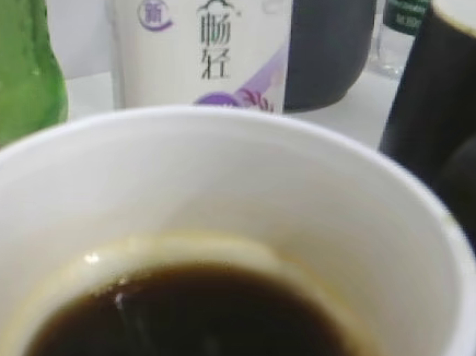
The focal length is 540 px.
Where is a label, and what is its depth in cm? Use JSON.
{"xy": [202, 42], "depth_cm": 15.9}
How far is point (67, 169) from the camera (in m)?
0.10
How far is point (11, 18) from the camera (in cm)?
20.9
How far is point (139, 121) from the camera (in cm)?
9.7
